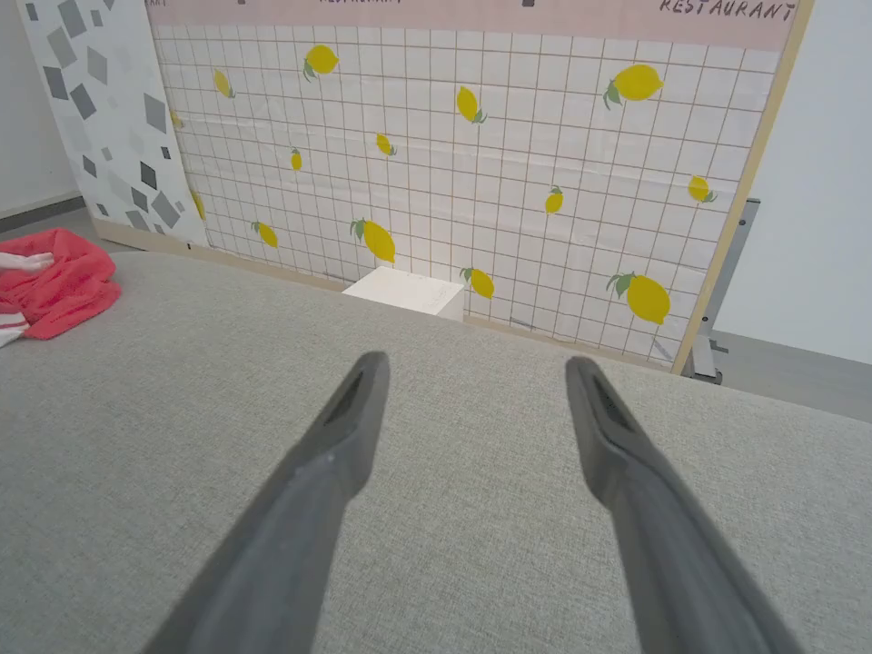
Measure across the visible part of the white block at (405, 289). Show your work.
True span ≈ 24.0 cm
Opposite edges: (361, 279), (463, 303)
Span in pixels = √((463 − 361)² + (303 − 279)²) = 105 px
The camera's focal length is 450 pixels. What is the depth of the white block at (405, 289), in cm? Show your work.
Depth = focal length × true span ÷ span in pixels = 450 × 24.0 ÷ 105 = 102.9 cm
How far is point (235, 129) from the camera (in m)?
1.035
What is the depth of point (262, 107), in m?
0.981
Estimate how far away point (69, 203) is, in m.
1.728
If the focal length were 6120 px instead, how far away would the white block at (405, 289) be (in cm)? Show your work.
Depth = focal length × true span ÷ span in pixels = 6120 × 24.0 ÷ 105 = 1398.9 cm
